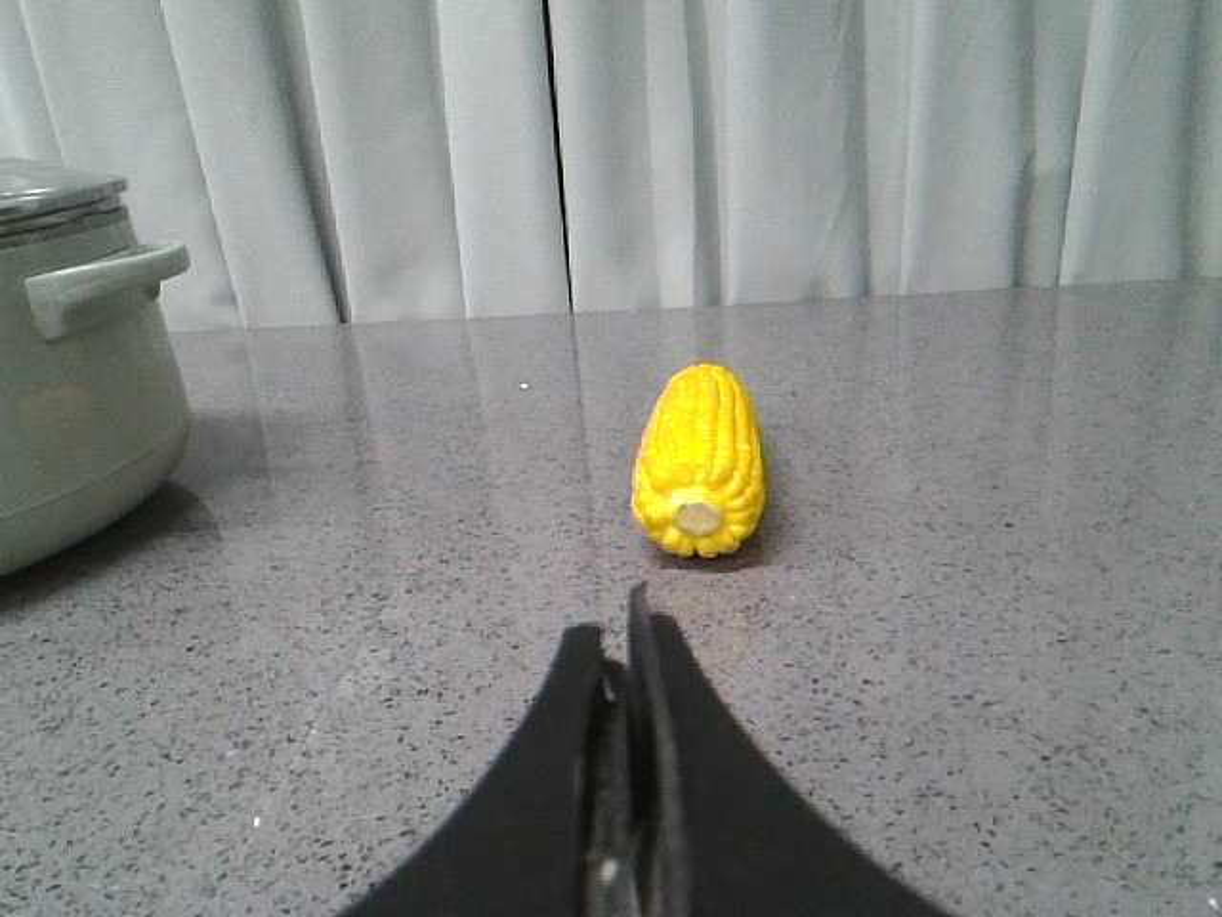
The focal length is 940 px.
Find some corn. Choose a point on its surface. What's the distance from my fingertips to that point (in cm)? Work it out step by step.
Where the fingertips would meet: pixel (629, 694), depth ~ 11.7 cm
Corn: pixel (699, 461), depth ~ 34.8 cm
Forward = object depth - fingertip depth = 34.8 - 11.7 = 23.1 cm
Right of the fingertips ~ 3.2 cm
Down from the fingertips ~ -2.3 cm
Straight-line distance = sqrt(forward**2 + right**2 + down**2) = sqrt(23.1**2 + 3.2**2 + (-2.3)**2) = 23.4 cm
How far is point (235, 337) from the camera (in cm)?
78.9
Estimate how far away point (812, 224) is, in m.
0.747
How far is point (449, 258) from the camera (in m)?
0.789
